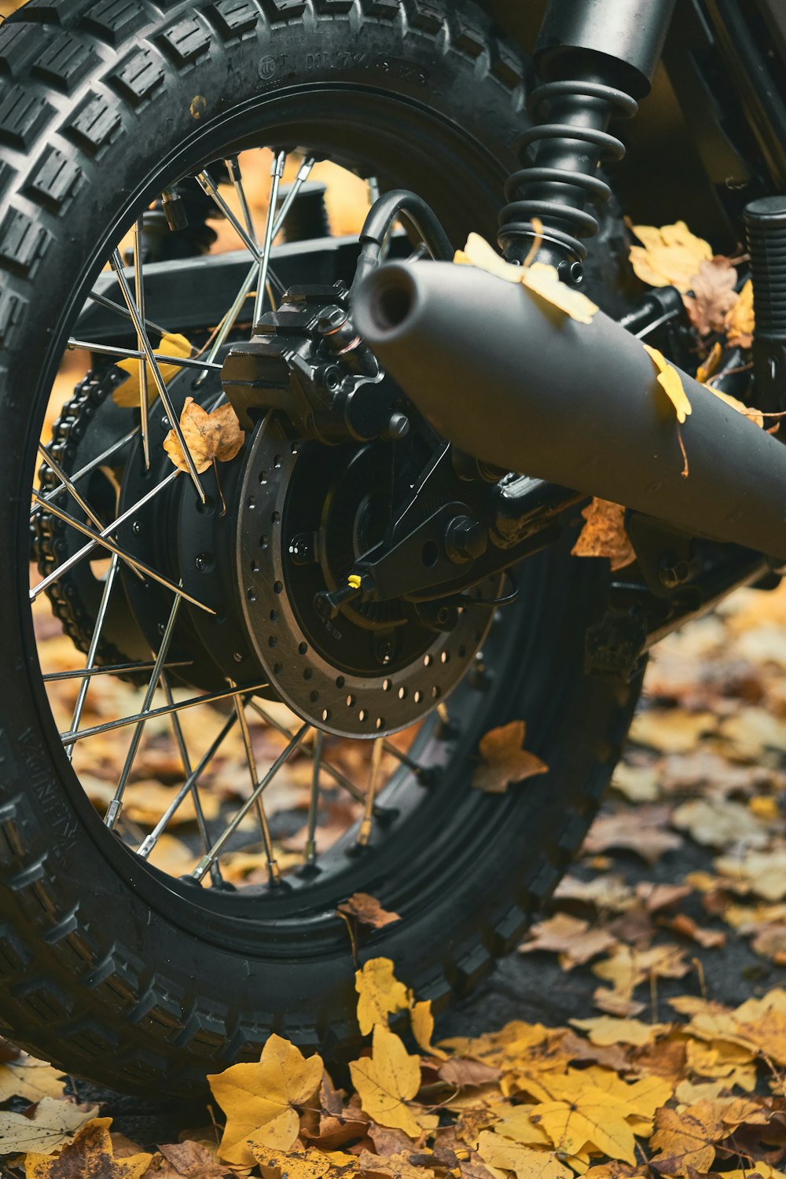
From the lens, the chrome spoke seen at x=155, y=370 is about 44.6 inches away.
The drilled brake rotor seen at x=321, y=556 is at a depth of 45.1 inches.
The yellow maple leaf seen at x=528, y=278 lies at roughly 37.5 inches from the camera.
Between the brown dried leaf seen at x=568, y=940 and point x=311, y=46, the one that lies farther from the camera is the brown dried leaf seen at x=568, y=940.
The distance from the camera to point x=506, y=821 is 53.4 inches.
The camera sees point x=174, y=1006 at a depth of 43.4 inches.
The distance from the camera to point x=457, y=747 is 55.3 inches.
